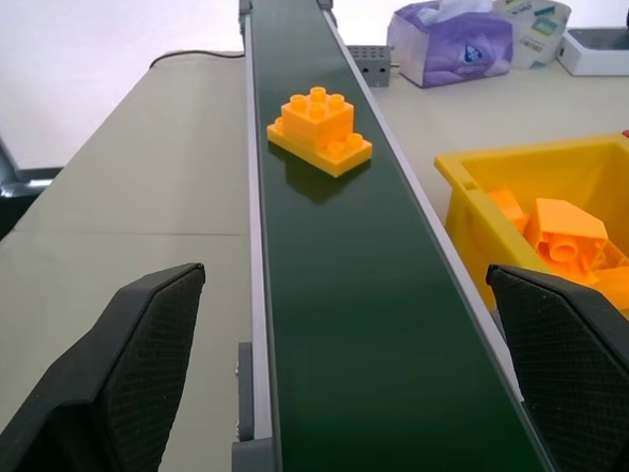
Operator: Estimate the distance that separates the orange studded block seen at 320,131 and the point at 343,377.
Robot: ~13.7 cm.
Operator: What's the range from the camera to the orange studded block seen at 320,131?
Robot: ~22.9 cm.
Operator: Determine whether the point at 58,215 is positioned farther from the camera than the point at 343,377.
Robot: Yes.
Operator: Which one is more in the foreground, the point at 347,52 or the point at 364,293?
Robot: The point at 364,293.
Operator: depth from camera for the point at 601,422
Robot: ~6.4 cm.
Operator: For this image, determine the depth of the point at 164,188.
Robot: ~36.4 cm.
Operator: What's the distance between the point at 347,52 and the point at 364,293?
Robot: ~29.5 cm.
